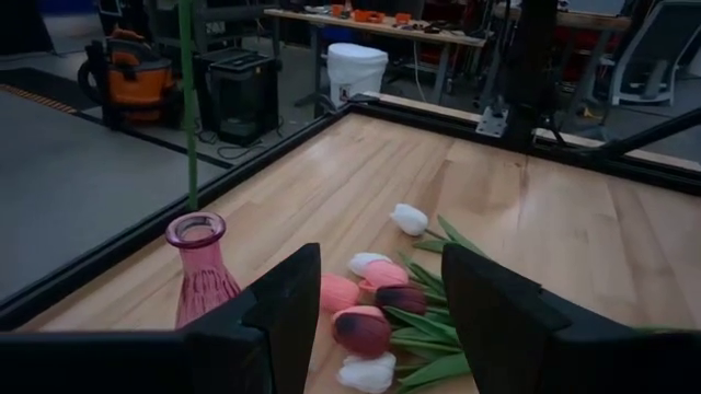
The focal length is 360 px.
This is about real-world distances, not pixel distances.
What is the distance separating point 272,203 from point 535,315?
46.0 cm

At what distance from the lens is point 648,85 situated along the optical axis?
2393 millimetres

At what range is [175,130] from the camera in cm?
268.7

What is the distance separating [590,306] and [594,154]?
0.396 m

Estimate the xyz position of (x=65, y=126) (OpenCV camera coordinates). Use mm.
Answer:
(-2151, -553, 2626)

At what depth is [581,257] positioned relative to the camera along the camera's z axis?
448 millimetres

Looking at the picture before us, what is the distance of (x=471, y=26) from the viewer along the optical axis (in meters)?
2.911

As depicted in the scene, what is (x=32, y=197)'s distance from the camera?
188.4 cm

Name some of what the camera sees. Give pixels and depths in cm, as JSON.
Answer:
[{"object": "flower heads", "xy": [367, 317], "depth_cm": 29.1}]

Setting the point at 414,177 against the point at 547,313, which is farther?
the point at 414,177

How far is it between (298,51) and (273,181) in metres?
4.550

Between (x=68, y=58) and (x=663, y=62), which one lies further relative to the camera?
(x=68, y=58)

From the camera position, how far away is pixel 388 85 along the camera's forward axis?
11.057ft

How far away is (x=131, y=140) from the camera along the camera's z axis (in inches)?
99.05

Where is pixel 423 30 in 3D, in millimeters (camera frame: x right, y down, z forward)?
(533, -1286, 2667)

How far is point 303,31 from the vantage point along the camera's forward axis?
4025 mm

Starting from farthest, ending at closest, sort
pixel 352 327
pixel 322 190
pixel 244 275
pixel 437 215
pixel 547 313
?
pixel 322 190
pixel 437 215
pixel 244 275
pixel 352 327
pixel 547 313

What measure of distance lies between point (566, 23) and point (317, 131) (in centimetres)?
211.9
